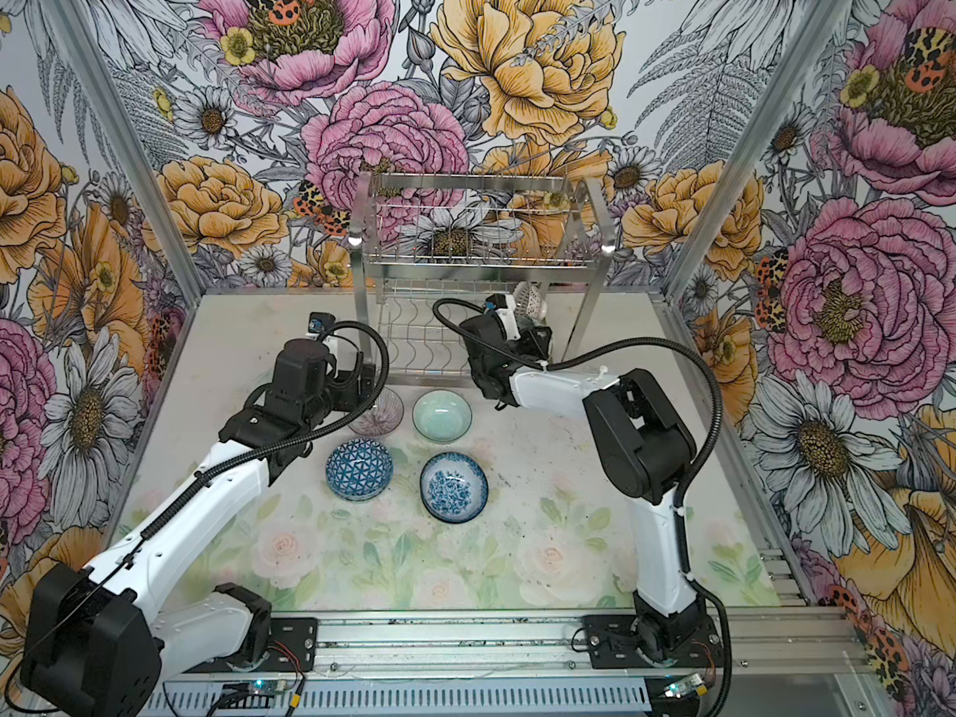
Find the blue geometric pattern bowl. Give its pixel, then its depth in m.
(359, 469), 0.907 m
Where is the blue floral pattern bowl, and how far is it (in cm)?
(453, 488), 88.0 cm
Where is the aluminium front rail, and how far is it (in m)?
(358, 644), 0.766 m
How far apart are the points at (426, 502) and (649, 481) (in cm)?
38.9
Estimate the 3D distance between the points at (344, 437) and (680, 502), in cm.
59.7
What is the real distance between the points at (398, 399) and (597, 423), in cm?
46.2
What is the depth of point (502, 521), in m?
0.88
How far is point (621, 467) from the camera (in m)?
0.58
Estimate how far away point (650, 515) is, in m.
0.59
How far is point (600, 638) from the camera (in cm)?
75.5
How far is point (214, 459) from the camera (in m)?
0.53
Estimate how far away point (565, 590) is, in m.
0.81
